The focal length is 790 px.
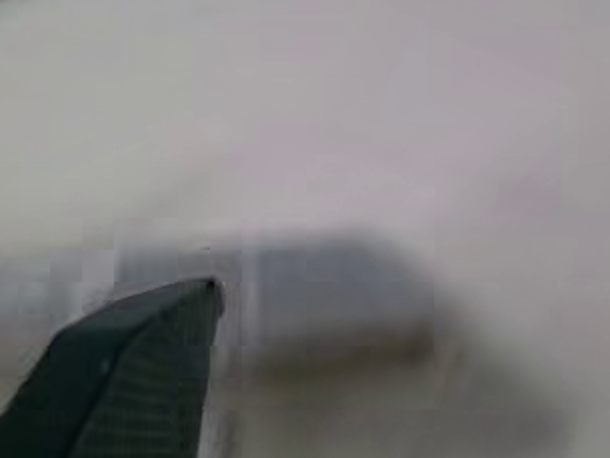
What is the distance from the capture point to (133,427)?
7.5 centimetres

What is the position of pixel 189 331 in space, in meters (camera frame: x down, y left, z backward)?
(0.012, 0.013, -0.094)

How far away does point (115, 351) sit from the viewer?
0.075 metres

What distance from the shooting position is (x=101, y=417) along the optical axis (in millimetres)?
69

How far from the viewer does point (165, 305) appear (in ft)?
0.291

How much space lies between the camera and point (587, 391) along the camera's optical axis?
8.52 inches

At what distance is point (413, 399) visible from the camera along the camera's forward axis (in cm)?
22.7

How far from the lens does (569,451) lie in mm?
201

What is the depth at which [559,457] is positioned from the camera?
200mm

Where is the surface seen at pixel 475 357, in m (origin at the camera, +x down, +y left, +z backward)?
(0.039, -0.052, -0.237)

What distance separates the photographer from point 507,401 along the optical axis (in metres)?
0.220
